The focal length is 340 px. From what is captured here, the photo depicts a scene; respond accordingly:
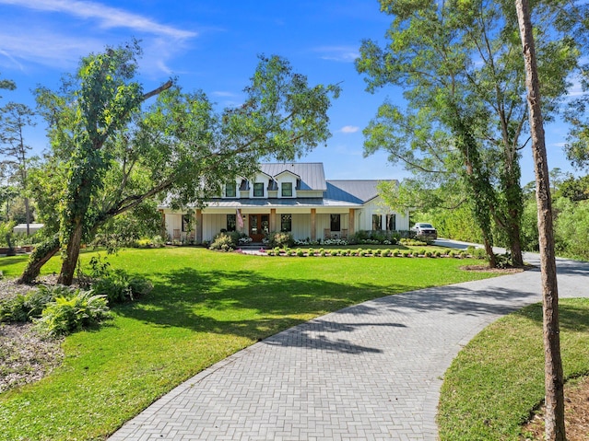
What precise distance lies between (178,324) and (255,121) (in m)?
7.51

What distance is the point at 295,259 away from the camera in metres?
19.3

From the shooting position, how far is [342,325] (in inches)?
292

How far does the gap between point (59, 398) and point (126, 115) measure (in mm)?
8079

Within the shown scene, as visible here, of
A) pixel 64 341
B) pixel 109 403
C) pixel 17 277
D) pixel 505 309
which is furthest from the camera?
pixel 17 277

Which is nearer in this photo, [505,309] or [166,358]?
[166,358]

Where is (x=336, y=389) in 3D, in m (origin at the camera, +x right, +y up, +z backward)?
(0.56, -2.24, -4.55)

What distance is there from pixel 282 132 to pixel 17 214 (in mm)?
55911

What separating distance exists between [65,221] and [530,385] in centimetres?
1077

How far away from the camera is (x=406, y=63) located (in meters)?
15.9

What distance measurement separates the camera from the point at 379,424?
3.75 metres

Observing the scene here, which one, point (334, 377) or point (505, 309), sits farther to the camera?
point (505, 309)

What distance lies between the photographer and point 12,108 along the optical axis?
2884 centimetres

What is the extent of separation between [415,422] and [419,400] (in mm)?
535

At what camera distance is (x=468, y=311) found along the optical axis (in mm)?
8506

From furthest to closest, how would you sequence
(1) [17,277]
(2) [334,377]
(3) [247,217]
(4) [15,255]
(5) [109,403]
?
(3) [247,217] > (4) [15,255] > (1) [17,277] > (2) [334,377] > (5) [109,403]

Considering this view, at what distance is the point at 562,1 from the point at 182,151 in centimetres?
1266

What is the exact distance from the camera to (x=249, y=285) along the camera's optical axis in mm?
12076

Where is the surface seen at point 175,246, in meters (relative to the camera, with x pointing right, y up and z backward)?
(-8.47, -1.84, -24.55)

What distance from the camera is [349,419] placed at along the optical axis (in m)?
3.86

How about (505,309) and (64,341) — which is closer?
(64,341)

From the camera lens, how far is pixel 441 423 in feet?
12.3

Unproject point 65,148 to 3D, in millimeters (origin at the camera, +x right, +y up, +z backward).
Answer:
(-7469, 2349, -11256)
